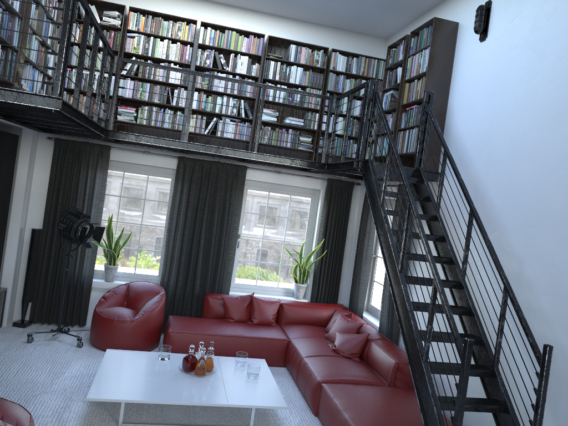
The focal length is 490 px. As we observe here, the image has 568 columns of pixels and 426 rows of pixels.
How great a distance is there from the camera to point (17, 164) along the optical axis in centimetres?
596

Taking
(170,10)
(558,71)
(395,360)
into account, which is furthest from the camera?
(170,10)

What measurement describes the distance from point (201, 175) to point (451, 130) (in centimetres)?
326

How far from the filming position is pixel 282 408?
426 centimetres

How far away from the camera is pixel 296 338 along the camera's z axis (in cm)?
599

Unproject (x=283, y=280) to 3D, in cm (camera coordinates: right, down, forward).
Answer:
(-1, 127, 715)

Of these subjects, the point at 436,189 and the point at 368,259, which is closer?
the point at 436,189

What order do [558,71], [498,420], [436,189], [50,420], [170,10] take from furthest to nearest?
[170,10] > [436,189] > [50,420] > [558,71] > [498,420]

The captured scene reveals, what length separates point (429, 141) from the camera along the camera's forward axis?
522 cm

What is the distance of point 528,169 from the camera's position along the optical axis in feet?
12.8

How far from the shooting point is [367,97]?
5.01 m

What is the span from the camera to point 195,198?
663cm

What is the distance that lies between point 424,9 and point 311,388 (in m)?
4.53

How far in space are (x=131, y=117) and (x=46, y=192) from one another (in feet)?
4.79

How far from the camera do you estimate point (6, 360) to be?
501cm

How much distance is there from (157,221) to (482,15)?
466 centimetres

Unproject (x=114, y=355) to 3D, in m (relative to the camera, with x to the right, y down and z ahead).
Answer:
(-1.70, 1.62, 4.92)

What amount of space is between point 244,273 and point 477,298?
3.54 metres

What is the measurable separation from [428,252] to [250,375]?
2274 millimetres

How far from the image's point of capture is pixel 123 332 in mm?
5605

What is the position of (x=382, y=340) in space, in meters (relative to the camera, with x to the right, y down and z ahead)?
(1.09, 1.63, 5.45)

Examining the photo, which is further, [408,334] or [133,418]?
[133,418]

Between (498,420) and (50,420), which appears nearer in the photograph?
(498,420)
